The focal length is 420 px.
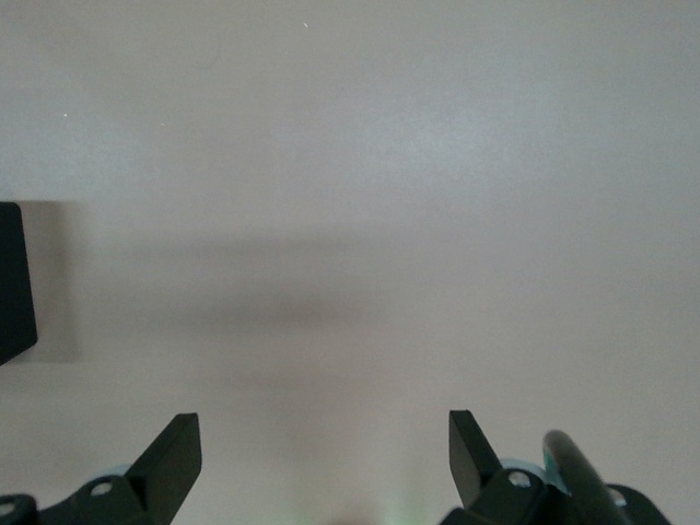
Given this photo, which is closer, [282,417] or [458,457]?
[458,457]

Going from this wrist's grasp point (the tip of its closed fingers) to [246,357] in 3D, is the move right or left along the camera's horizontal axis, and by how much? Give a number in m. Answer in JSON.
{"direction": "left", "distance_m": 0.154}

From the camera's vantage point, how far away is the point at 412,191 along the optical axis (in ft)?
1.96

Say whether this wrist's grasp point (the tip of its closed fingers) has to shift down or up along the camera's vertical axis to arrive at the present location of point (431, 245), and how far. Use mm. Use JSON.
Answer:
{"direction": "up", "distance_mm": 87}

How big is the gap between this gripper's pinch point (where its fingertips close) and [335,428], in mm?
547

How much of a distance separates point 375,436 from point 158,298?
1.323ft

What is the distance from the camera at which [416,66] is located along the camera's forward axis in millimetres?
567

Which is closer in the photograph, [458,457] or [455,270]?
[458,457]

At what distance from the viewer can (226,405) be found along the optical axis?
0.67 metres

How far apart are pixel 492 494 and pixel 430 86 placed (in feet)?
1.83

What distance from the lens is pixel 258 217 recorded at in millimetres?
615

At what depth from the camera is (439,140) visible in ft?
1.91

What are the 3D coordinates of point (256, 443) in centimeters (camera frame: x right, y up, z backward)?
(-15.6, -29.1, -68.4)

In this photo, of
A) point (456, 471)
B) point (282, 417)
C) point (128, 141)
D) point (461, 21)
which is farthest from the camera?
point (282, 417)

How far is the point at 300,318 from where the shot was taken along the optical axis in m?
0.64

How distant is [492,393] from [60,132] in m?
0.75

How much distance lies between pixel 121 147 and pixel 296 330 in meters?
0.37

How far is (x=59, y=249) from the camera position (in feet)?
2.09

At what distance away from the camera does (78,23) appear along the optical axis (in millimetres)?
576

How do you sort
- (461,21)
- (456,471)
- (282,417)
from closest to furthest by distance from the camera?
(456,471)
(461,21)
(282,417)

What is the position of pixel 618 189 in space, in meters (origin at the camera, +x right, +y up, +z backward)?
(0.370, 0.104, -0.584)

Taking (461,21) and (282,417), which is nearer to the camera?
(461,21)

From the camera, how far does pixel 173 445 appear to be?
13.0 centimetres

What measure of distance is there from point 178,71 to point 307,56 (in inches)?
7.13

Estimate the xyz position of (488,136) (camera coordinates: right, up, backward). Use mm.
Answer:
(186, 176, -579)

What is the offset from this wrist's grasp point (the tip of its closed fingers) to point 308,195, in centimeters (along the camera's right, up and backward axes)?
(-5.2, 15.8, -44.2)

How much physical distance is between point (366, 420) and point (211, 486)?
0.951 ft
